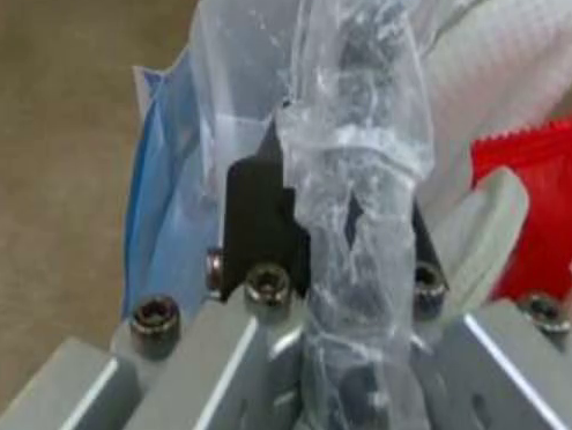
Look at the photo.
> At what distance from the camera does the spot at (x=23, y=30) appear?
Approximately 65.4 centimeters.
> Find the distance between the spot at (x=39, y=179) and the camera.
That's 56.0 centimeters.
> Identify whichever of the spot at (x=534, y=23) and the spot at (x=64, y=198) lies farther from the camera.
The spot at (x=64, y=198) lies farther out.
